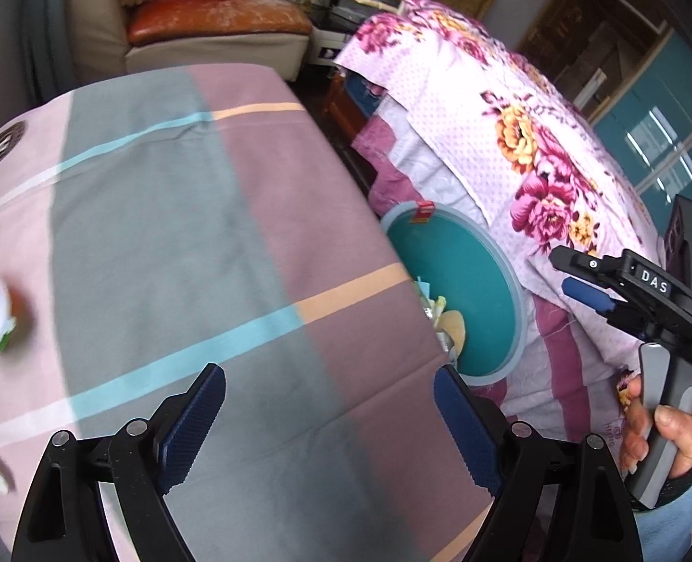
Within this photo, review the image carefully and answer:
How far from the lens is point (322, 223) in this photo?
215mm

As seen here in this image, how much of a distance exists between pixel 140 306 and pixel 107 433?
7.9cm

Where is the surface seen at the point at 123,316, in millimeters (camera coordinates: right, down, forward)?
(-131, 20, 137)

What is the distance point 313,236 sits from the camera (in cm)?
20.7

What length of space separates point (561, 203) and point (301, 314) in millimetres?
411

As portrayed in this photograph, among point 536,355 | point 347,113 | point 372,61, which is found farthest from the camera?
point 347,113

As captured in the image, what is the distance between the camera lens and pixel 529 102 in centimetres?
42.4

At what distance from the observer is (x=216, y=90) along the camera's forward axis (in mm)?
250

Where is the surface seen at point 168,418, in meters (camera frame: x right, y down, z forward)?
(-0.053, 0.041, 0.070)

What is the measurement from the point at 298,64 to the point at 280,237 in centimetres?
107.8

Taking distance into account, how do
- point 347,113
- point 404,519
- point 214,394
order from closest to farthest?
point 214,394 < point 404,519 < point 347,113

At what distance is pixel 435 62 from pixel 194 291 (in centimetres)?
56.8

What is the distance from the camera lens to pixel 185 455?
0.068m

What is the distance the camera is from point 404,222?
1.194ft

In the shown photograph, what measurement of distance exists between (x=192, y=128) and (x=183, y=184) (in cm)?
7.4

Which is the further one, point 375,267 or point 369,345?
point 375,267

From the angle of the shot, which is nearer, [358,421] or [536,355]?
[358,421]

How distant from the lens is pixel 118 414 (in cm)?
11.4

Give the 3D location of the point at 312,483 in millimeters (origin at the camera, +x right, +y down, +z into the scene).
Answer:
(-17, 114, 137)

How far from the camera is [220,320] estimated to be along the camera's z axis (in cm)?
15.9

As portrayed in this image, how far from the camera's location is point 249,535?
0.110 metres

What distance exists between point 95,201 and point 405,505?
306mm

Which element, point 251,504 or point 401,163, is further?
point 401,163
